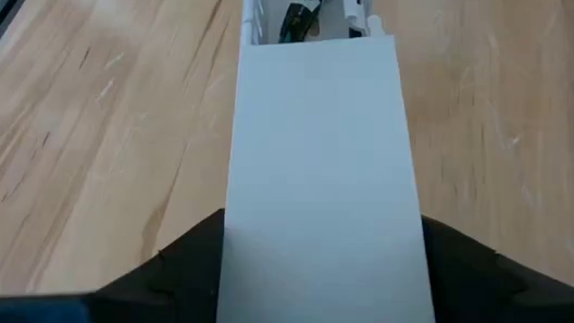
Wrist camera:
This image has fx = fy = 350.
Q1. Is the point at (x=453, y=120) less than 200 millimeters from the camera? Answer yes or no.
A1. Yes

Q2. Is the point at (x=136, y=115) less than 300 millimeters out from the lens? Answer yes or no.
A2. Yes

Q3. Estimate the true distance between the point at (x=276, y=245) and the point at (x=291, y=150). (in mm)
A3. 24 millimeters

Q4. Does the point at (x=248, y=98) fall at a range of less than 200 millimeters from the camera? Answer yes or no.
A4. Yes

